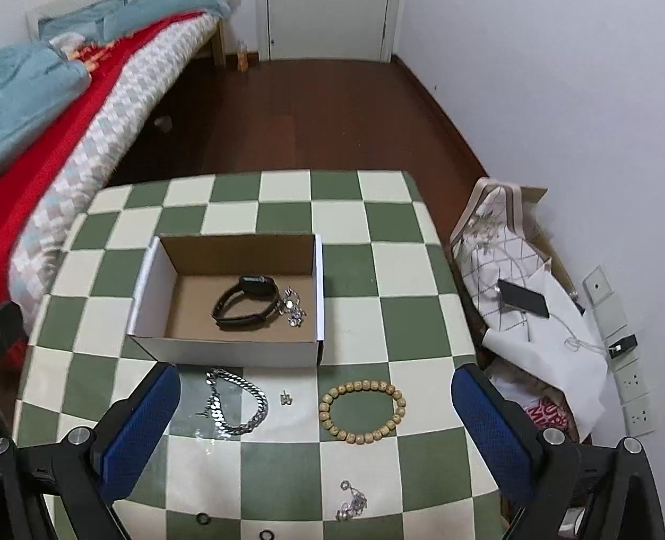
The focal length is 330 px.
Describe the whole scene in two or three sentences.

A robot gripper with blue-padded fingers hovers over a checkered surface holding an open box and several pieces of jewelry. A bed stands on the left, and a bag and some wall sockets are on the right. Beyond the table, a dark reddish-brown floor leads to a pale door.

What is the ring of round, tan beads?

It is a beaded bracelet.

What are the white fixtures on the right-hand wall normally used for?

They are used to plug in electrical devices and supply them with power.

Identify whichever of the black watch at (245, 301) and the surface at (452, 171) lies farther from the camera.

surface at (452, 171)

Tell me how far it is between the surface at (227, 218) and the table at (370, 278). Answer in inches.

8.3

